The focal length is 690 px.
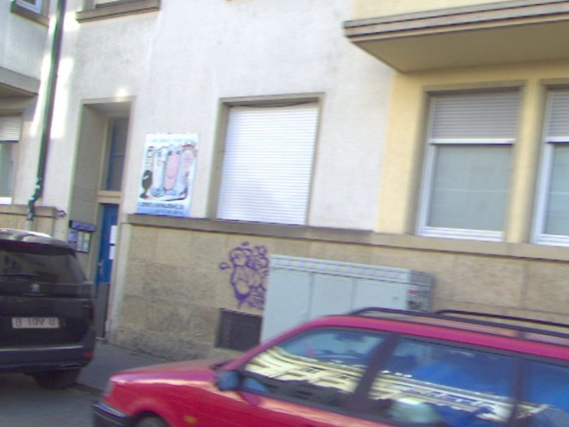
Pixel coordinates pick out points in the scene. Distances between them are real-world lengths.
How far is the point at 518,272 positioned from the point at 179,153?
18.6 ft

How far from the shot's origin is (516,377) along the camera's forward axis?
312 cm

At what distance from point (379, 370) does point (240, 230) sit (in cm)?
631

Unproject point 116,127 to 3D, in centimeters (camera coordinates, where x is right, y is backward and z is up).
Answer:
(-280, -1310, 139)

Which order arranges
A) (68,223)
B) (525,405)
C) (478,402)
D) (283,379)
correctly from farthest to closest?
1. (68,223)
2. (283,379)
3. (478,402)
4. (525,405)

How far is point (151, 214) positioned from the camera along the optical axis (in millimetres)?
11116

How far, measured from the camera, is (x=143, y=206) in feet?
36.9

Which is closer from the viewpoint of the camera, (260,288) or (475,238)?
(475,238)

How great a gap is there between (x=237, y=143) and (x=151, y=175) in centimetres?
163

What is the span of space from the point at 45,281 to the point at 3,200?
7769 mm

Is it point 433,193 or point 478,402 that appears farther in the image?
point 433,193

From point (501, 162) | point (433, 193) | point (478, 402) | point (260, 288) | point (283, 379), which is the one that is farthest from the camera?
point (260, 288)

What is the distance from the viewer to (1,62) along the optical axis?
13.2 metres

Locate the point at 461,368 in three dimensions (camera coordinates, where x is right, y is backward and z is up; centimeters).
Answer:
(92, -349, -78)

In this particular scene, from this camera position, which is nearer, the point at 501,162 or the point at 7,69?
the point at 501,162

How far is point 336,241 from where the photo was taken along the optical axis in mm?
8581

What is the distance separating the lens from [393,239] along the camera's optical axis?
8.03 m

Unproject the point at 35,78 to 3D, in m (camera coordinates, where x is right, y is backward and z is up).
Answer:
(-4.22, -13.57, 2.19)

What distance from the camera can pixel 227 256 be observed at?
9879mm

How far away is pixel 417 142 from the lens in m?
8.11

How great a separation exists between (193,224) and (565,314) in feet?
18.4

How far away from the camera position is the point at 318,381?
406cm

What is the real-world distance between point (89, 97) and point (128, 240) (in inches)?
103
